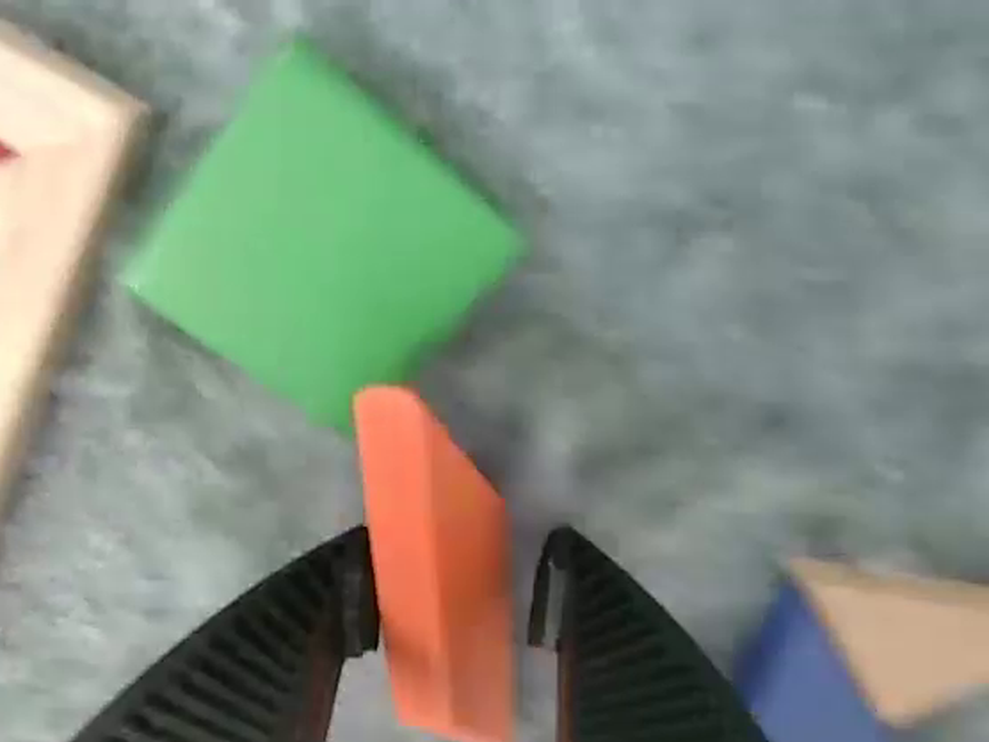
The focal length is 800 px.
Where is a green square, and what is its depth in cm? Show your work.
Pixel: (319, 250)
Edges: (206, 155), (429, 348)
Size in pixels = sqrt((429 - 206)^2 + (348 - 155)^2) = 295 px
True size: about 3.4 cm
Distance from the camera = focal length * true size / size in pixels = 800 * 3.4 / 295 = 9.2 cm
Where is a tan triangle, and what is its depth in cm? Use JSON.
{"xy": [911, 636], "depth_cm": 12.3}
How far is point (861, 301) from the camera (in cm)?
10.6
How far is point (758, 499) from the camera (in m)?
0.119
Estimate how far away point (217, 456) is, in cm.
12.0
